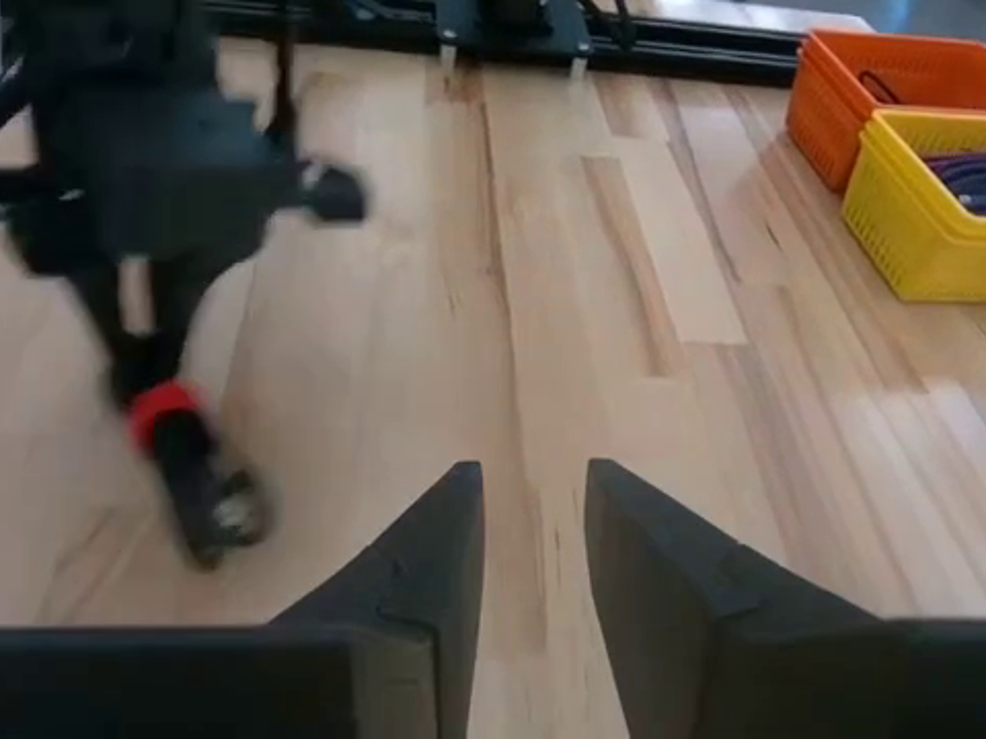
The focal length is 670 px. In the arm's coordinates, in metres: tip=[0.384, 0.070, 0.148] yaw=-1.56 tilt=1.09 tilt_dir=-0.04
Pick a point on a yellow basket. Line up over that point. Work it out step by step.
Yellow basket: pixel (950, 255)
Where the gripper would land: (458, 734)
Offset right in the picture: about 0.265 m
Offset up in the picture: about 0.237 m
Picture right, in the arm's axes = (cos(yaw), sin(yaw)) = (cos(-1.56), sin(-1.56)) = (0.011, -1.000)
Picture up, in the arm's axes = (-sin(yaw), cos(yaw)) = (1.000, 0.011)
Move = offset right * picture right + offset up * picture up = 0.265 * (0.011, -1.000) + 0.237 * (1.000, 0.011) = (0.240, -0.262) m
New position = tip + move = (0.384, 0.070) + (0.240, -0.262) = (0.624, -0.192) m
Distance to move = sqrt(0.240^2 + (-0.262)^2) = 0.355 m
Lined up already (within 0.02 m)? 0.355 >= 0.02, so no
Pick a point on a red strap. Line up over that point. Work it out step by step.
Red strap: pixel (165, 399)
Where the gripper would land: (458, 734)
Offset right in the picture: about -0.121 m
Offset up in the picture: about 0.104 m
Picture right, in the arm's axes = (cos(yaw), sin(yaw)) = (cos(-1.56), sin(-1.56)) = (0.011, -1.000)
Picture up, in the arm's axes = (-sin(yaw), cos(yaw)) = (1.000, 0.011)
Move = offset right * picture right + offset up * picture up = -0.121 * (0.011, -1.000) + 0.104 * (1.000, 0.011) = (0.103, 0.122) m
New position = tip + move = (0.384, 0.070) + (0.103, 0.122) = (0.487, 0.192) m
Distance to move = sqrt(0.103^2 + 0.122^2) = 0.160 m
Lined up already (within 0.02 m)? 0.160 >= 0.02, so no
